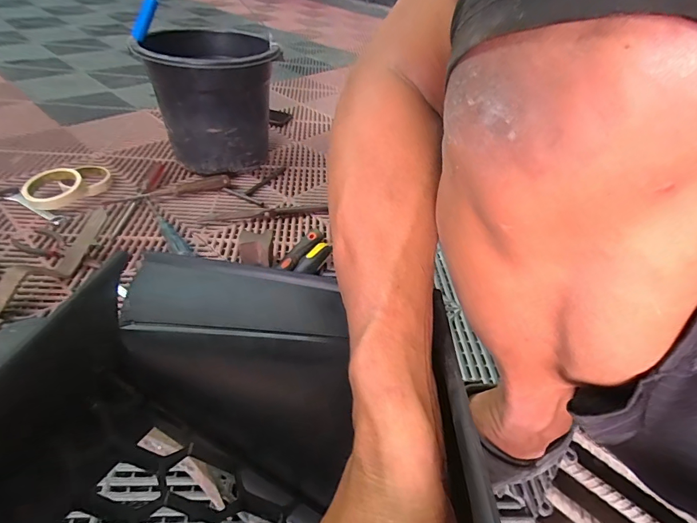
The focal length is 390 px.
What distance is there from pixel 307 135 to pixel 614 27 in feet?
3.429

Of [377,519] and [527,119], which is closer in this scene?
[527,119]

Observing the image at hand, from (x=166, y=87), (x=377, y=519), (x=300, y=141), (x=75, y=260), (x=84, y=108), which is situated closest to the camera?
(x=377, y=519)

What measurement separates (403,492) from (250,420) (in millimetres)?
127

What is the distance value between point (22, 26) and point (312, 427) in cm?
257.6

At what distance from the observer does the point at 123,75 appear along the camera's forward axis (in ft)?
4.415

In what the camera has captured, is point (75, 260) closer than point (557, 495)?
No

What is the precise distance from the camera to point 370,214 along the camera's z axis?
217mm

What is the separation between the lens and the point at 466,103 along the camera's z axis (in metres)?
0.126

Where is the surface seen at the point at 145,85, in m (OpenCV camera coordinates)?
(-0.677, -0.587, 1.303)

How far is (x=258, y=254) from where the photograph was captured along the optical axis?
1.959 feet

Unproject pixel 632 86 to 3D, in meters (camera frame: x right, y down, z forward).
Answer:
(0.067, -0.041, 0.092)

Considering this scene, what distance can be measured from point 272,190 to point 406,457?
728mm

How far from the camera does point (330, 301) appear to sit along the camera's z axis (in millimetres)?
261

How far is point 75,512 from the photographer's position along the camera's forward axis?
0.615 feet

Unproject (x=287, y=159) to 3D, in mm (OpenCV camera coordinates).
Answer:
(-147, -246, 940)

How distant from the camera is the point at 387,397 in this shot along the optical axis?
6.93 inches

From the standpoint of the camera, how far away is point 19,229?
0.672m

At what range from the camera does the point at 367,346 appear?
0.618ft

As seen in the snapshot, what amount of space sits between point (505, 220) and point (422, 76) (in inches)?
5.28

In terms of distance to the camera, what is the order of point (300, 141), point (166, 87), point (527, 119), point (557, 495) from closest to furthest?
1. point (527, 119)
2. point (557, 495)
3. point (166, 87)
4. point (300, 141)

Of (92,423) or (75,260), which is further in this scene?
(75,260)
